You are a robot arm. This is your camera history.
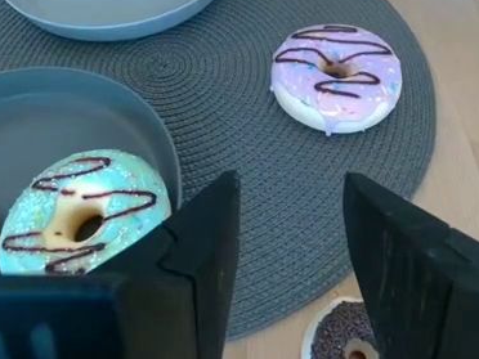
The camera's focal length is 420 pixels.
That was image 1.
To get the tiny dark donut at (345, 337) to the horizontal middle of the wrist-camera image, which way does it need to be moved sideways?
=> left
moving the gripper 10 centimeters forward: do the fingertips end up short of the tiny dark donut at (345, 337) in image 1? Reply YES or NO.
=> NO
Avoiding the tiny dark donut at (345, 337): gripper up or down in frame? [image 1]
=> up
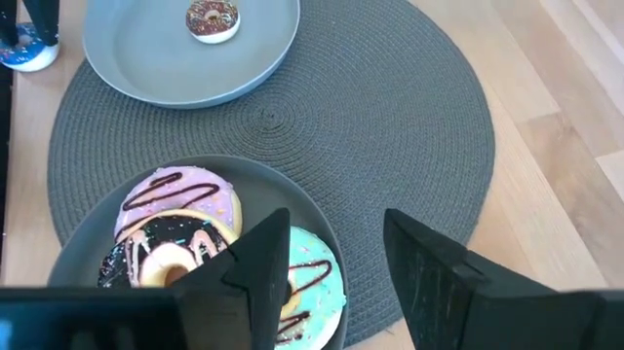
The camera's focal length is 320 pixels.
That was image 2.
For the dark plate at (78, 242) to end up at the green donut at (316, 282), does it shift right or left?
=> right
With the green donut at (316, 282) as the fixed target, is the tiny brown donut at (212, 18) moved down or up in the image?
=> down
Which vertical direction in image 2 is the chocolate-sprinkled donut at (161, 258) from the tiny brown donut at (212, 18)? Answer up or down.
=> down
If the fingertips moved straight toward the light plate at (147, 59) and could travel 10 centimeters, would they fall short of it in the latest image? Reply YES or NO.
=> YES
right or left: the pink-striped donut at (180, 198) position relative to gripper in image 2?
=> left
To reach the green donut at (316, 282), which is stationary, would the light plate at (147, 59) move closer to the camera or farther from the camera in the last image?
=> closer
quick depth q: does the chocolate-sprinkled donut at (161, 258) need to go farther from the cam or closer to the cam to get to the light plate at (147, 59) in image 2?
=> farther
